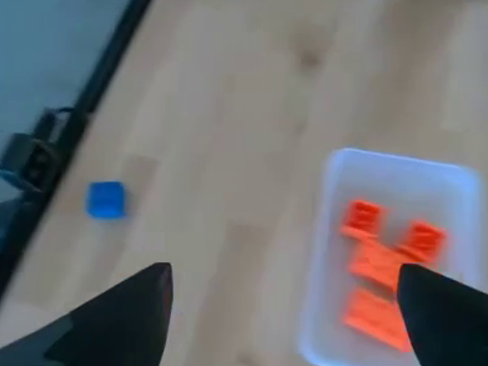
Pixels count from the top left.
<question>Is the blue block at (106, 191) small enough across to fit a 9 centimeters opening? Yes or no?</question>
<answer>yes</answer>
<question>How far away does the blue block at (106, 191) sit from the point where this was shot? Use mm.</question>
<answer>401 millimeters</answer>
